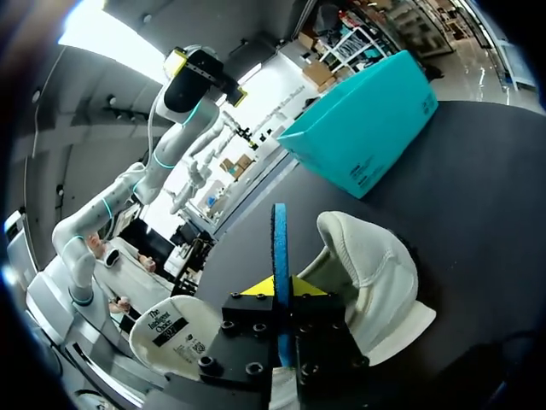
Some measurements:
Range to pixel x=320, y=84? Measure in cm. The depth is 202 centimetres.
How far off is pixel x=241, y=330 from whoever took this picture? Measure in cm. The camera is 6 centimetres from pixel x=241, y=330.
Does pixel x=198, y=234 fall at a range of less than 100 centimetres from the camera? no
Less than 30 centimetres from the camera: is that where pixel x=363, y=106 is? yes
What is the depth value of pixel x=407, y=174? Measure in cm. 22 centimetres.
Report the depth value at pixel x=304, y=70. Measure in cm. Approximately 193 centimetres.
